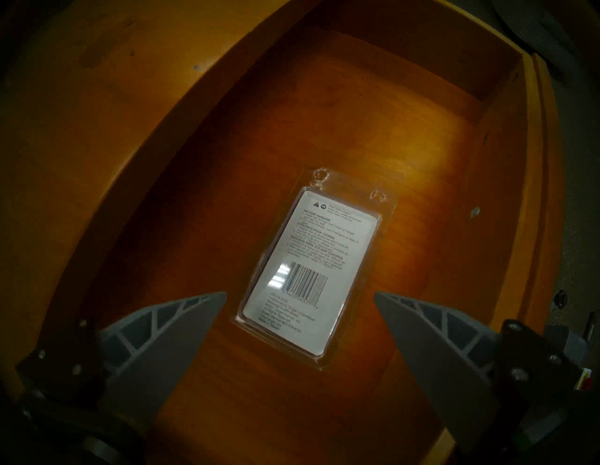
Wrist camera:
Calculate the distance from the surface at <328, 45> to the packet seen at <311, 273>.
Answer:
9.3 inches
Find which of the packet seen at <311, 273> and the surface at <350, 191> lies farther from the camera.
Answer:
The surface at <350, 191>
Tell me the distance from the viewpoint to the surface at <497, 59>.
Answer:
6.1 inches
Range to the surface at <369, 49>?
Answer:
8.5 inches
